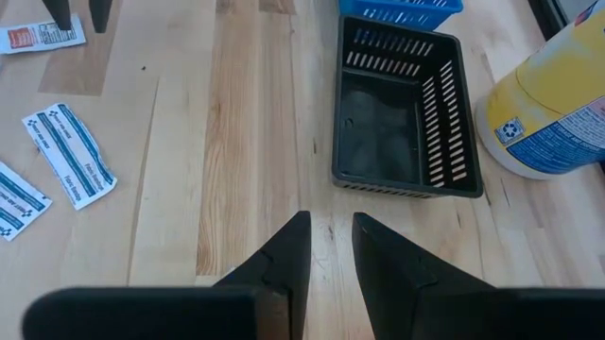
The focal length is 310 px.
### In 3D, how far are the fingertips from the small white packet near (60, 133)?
The small white packet near (60, 133) is 9.4 in away.

